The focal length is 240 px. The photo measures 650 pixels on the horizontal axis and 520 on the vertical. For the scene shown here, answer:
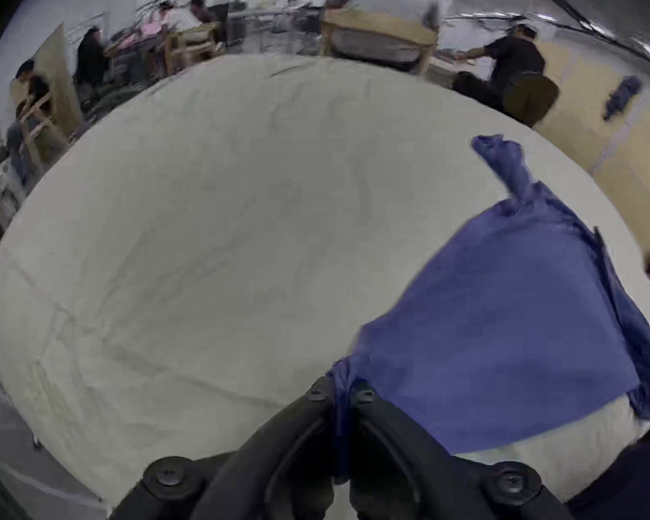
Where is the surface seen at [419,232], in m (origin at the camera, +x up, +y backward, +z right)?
(0.027, -0.212, 0.088)

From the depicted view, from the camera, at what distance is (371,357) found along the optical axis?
0.476 ft

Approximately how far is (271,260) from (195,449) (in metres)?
0.145

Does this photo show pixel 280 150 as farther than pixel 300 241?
Yes

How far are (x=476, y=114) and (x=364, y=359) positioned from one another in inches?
29.89

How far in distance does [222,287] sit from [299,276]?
5.8cm

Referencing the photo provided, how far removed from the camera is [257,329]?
0.153 meters

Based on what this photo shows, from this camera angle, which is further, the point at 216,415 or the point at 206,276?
the point at 206,276

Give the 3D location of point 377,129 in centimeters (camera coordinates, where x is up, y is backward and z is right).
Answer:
(20.1, -32.7, 7.6)

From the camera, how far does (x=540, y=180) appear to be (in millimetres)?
348

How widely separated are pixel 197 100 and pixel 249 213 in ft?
1.183

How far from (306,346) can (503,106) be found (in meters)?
1.718

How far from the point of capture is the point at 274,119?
1.027ft

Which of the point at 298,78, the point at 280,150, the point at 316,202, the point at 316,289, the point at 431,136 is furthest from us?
the point at 298,78

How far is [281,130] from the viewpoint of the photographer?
11.64 inches

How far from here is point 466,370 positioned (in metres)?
0.141

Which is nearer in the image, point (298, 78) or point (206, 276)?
point (206, 276)

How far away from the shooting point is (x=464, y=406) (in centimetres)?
12.8

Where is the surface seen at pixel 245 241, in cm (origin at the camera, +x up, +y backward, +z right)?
(1.5, -19.0, -6.5)

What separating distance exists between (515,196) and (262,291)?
0.371 m

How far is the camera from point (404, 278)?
0.183m

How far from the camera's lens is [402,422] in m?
0.066

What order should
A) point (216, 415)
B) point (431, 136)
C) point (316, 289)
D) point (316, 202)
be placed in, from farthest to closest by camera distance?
point (431, 136) > point (316, 202) > point (316, 289) > point (216, 415)
